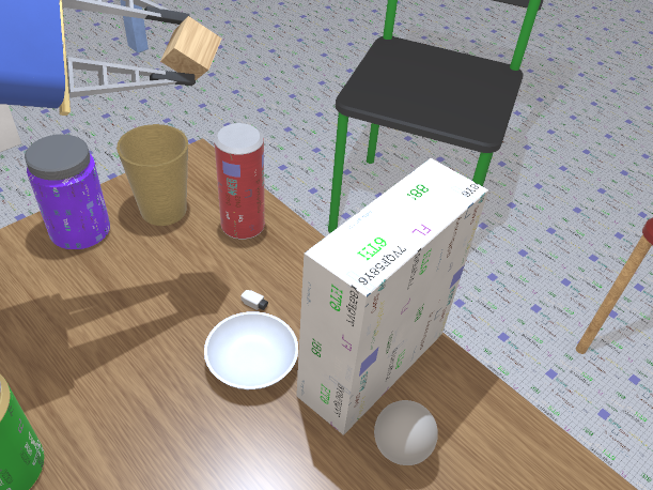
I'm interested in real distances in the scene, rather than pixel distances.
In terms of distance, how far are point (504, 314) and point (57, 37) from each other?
1.542m

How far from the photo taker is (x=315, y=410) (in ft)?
1.998

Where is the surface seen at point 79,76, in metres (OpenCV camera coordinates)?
(-0.956, -0.651, 2.506)

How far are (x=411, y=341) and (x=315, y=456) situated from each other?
0.139 m

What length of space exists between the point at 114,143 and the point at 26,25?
6.093ft

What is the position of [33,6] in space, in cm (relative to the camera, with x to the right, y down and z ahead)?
(-20.7, -16.8, 45.8)

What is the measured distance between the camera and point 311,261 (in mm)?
478

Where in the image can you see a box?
(383, 290)

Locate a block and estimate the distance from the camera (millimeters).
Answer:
[191, 48], 530 millimeters

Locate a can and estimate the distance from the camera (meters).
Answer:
(241, 180), 0.700 meters

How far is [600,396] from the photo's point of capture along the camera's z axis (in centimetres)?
162.6

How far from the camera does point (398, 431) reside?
546mm

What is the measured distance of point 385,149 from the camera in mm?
2301

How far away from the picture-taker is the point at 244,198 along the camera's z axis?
71.9cm

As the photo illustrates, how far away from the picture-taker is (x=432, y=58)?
185.1 cm

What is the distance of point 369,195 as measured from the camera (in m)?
2.120
